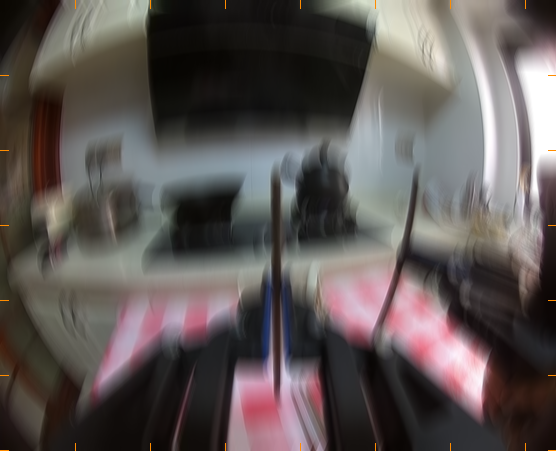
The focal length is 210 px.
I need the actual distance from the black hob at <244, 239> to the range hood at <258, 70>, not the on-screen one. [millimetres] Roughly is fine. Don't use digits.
six hundred forty-eight millimetres

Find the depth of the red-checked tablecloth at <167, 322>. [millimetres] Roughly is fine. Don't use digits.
four hundred twenty-eight millimetres

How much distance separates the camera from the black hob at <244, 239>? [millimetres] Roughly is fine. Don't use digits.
six hundred seventy millimetres

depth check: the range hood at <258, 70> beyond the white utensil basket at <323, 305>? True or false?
true

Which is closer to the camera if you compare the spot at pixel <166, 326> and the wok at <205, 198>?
the spot at pixel <166, 326>

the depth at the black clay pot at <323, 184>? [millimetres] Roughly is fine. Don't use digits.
seven hundred thirty-four millimetres

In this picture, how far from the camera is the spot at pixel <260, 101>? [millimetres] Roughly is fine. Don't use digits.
seven hundred sixty-eight millimetres

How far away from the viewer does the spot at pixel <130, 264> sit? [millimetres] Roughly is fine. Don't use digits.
four hundred ninety-nine millimetres

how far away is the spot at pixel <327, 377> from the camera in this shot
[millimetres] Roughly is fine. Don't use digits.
fifty-three millimetres

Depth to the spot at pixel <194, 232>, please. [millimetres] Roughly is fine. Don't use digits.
six hundred seventy-nine millimetres

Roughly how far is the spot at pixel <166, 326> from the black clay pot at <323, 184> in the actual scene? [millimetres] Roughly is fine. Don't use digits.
six hundred fifty-five millimetres

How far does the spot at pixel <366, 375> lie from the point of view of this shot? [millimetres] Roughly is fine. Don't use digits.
sixty-two millimetres

